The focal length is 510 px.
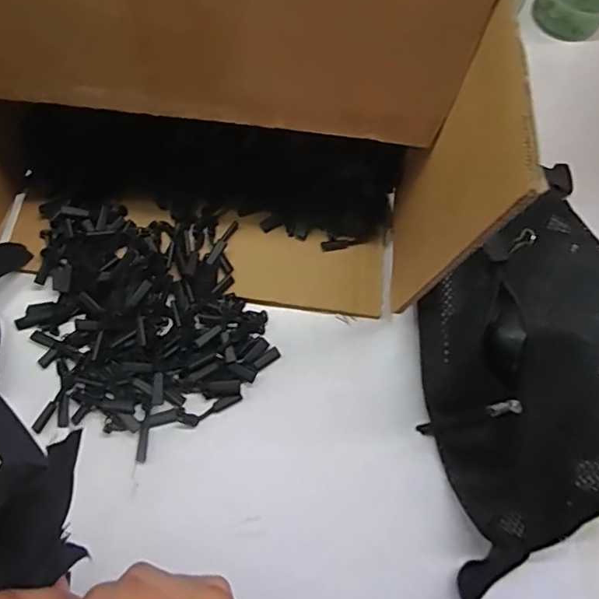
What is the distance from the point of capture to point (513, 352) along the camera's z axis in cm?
35.2

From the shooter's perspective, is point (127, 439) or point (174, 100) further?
point (127, 439)

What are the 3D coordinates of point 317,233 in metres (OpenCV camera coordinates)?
(0.014, -0.061, 0.452)

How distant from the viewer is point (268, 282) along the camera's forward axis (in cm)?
44.3

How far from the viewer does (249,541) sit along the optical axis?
16.02 inches

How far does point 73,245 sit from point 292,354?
208mm

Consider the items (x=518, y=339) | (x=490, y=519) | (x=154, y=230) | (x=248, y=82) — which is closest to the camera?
(x=248, y=82)

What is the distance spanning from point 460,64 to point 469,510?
1.005 feet

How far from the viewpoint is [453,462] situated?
0.417 meters

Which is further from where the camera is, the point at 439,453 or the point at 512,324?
the point at 439,453

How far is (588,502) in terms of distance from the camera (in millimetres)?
384

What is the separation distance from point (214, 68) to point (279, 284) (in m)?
0.201

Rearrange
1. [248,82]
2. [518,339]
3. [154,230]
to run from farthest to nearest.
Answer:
[154,230] → [518,339] → [248,82]

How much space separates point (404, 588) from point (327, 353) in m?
0.163

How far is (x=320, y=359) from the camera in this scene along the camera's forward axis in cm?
43.6

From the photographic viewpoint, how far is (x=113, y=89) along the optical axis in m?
0.310

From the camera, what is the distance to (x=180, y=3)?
10.11 inches

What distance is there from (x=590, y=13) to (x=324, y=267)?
1.280 ft

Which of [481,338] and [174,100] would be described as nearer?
[174,100]

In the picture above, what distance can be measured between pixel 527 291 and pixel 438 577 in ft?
0.681

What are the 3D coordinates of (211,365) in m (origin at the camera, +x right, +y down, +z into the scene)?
(-0.072, 0.049, 0.413)

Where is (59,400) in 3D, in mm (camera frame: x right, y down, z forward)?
(-193, 78, 408)

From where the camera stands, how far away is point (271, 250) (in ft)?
1.471
